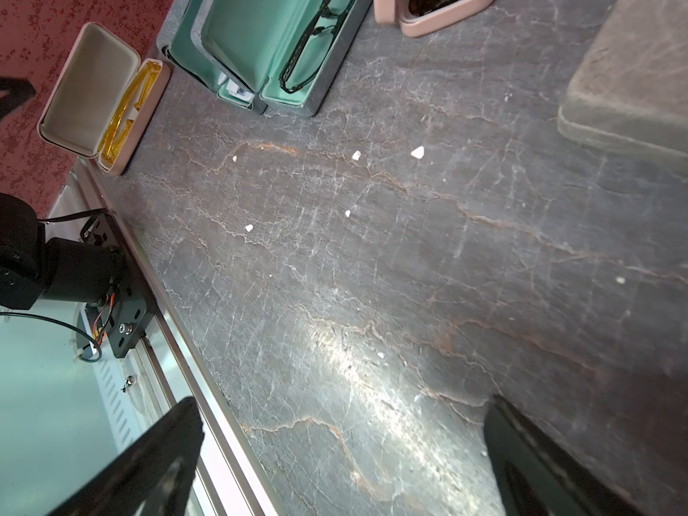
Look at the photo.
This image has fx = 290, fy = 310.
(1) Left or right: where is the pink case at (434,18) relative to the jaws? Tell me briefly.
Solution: Pretty sure it's right.
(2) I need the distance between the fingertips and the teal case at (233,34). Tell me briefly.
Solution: approx 27.7 cm
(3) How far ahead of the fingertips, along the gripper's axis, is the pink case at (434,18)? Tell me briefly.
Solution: Approximately 19.0 cm.
